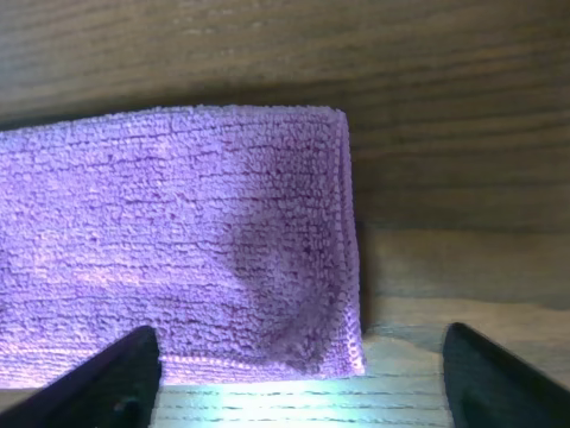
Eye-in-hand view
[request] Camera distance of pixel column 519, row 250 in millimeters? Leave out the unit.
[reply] 131
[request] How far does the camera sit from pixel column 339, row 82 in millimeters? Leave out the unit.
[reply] 146
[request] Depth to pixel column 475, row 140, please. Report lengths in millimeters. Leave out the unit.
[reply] 134
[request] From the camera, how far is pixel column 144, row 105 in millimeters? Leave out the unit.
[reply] 167
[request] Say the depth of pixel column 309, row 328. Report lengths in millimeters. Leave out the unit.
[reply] 128
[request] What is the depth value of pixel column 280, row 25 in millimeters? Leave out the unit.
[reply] 152
